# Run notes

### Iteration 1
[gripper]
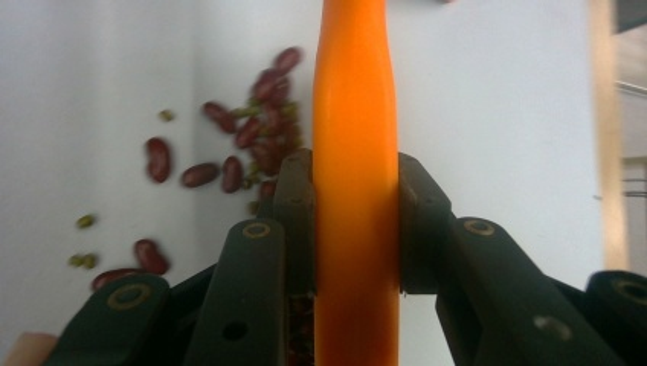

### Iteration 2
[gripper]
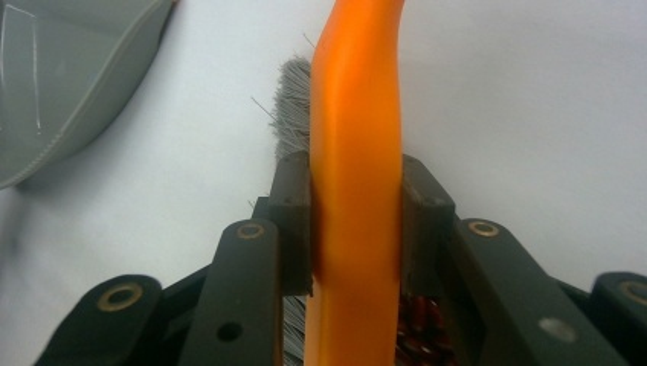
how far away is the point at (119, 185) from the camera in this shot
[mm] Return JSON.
{"value_mm": 185}
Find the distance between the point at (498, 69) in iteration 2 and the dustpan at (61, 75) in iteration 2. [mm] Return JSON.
{"value_mm": 249}
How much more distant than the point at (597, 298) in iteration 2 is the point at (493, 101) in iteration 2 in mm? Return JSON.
{"value_mm": 57}
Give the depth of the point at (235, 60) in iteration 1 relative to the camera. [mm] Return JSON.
{"value_mm": 141}
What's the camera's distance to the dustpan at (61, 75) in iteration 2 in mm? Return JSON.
{"value_mm": 210}
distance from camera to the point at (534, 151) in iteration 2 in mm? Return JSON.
{"value_mm": 109}
